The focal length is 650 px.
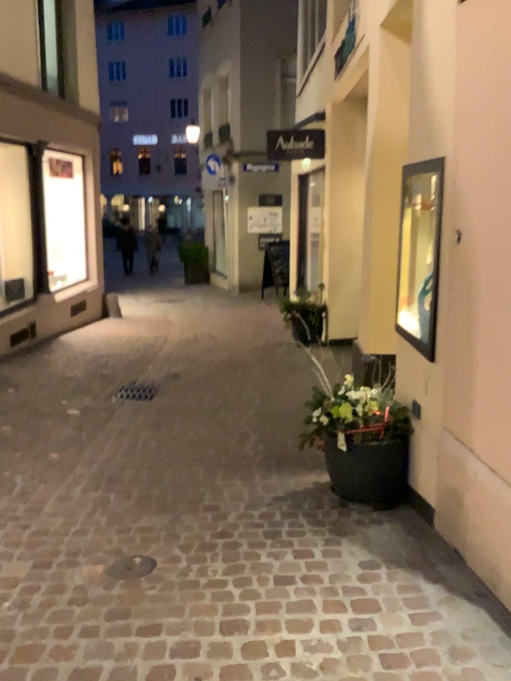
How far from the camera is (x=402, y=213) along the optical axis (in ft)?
11.5

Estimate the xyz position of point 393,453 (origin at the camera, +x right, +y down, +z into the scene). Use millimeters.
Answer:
(681, 562, 3252)

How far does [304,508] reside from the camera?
130 inches

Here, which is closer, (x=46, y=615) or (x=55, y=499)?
(x=46, y=615)

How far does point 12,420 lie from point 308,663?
11.3 feet

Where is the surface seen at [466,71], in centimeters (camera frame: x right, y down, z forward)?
(80, -103, 248)

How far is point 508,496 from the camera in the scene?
7.43ft

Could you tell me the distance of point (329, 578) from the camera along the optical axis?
8.47ft

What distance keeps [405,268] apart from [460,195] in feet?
3.27

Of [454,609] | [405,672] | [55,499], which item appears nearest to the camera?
[405,672]

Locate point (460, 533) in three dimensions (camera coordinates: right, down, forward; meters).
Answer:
(0.84, 0.79, 2.70)

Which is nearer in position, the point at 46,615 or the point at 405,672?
the point at 405,672

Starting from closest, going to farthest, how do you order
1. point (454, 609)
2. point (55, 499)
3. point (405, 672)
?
1. point (405, 672)
2. point (454, 609)
3. point (55, 499)

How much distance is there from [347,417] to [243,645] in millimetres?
1302

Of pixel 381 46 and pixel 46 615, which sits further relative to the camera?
pixel 381 46

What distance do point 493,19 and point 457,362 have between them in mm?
1289

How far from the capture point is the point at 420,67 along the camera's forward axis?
3198mm

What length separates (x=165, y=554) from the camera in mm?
2826

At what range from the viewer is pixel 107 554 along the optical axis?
112 inches

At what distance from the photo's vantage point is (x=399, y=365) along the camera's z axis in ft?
11.8

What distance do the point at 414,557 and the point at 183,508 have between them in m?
1.17

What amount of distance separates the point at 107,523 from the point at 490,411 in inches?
72.7

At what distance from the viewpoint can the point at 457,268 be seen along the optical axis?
2.67 meters
